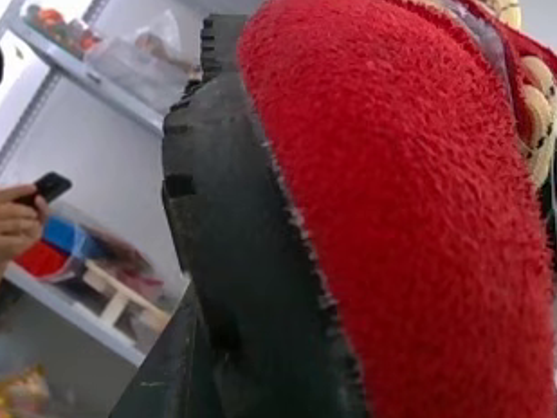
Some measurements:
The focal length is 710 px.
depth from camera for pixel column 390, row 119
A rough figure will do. Roughly 6 centimeters from the viewpoint.
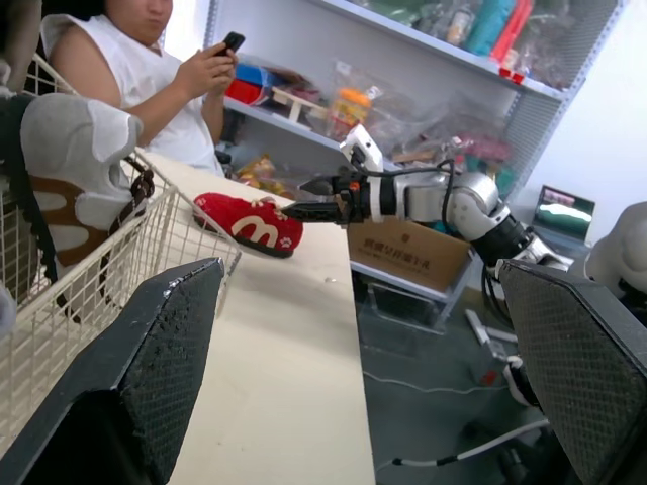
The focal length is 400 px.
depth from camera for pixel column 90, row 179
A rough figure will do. Roughly 22 centimeters from the viewpoint.
